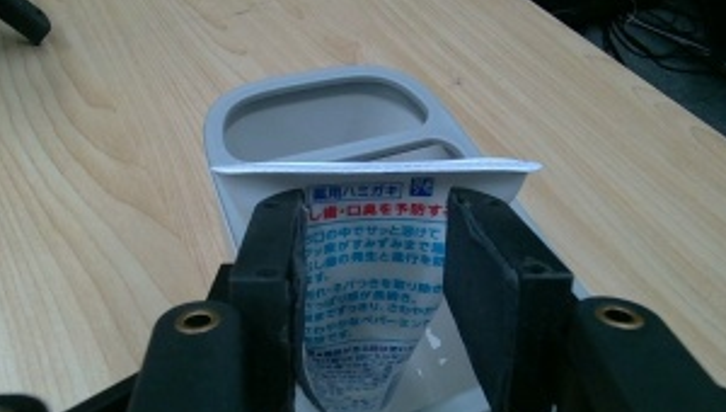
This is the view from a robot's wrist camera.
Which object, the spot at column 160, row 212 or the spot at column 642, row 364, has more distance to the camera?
Farther: the spot at column 160, row 212
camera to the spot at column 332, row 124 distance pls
18.5 cm from the camera.
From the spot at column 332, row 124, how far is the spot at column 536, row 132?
My estimate is 20.2 cm.
